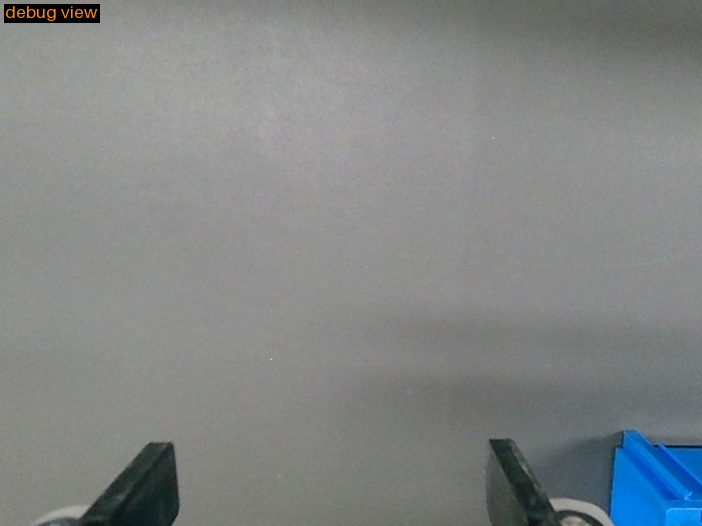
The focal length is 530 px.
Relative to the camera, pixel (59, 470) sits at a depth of 647 mm.
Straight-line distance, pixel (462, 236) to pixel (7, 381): 554 mm.
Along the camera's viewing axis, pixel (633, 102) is 535 mm out.
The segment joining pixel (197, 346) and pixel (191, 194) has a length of 172 mm.
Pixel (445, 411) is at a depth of 602 mm.
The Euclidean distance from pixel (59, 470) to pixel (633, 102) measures 774 mm.
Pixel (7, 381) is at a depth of 631 mm.
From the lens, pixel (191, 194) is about 580 mm away.
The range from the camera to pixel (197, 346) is 609 mm.
